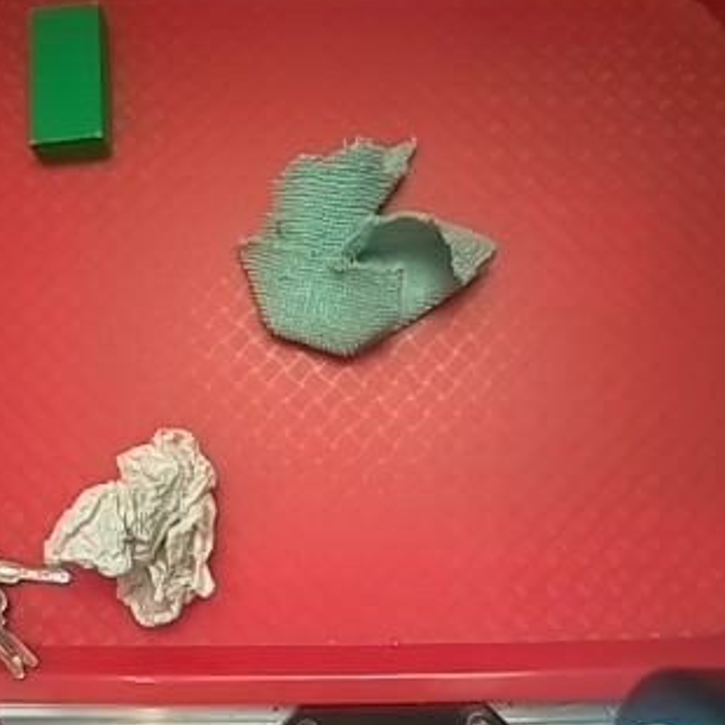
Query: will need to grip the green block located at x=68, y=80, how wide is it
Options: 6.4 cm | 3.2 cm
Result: 3.2 cm
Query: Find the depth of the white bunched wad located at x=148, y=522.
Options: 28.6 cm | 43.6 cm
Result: 28.6 cm
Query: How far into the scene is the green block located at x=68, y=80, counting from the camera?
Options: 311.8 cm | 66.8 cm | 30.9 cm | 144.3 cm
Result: 30.9 cm
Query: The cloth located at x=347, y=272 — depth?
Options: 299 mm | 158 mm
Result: 299 mm
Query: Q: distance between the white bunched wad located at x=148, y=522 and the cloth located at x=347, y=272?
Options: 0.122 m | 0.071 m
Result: 0.122 m
